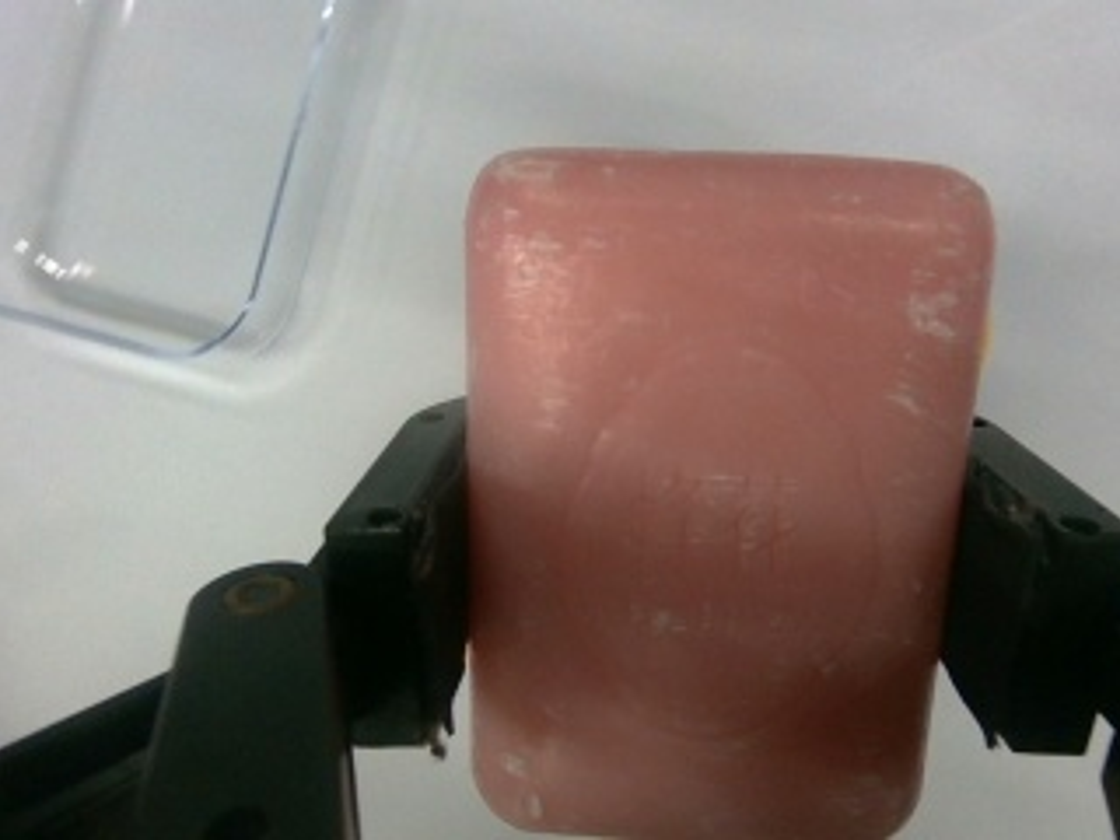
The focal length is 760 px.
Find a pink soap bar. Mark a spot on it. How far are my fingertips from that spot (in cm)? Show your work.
Where the fingertips would meet: pixel (674, 463), depth ≈ 11.2 cm
Pink soap bar: pixel (733, 299), depth ≈ 6.4 cm
Forward = object depth − fingertip depth = 6.4 − 11.2 = -4.8 cm
Right of the fingertips ≈ 0.1 cm
Down from the fingertips ≈ -1.7 cm
Total distance = √(forward² + right² + down²) = √((-4.8)² + 0.1² + (-1.7)²) = 5.1 cm
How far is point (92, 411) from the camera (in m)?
0.22
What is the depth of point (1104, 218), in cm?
19.4
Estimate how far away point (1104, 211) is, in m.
0.19
